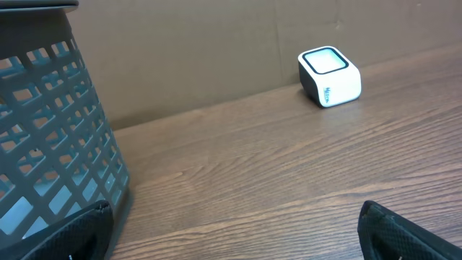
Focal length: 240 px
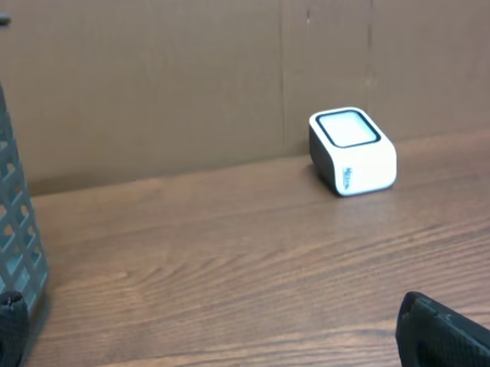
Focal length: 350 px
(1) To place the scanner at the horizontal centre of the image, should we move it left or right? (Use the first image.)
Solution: left
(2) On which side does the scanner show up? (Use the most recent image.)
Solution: right
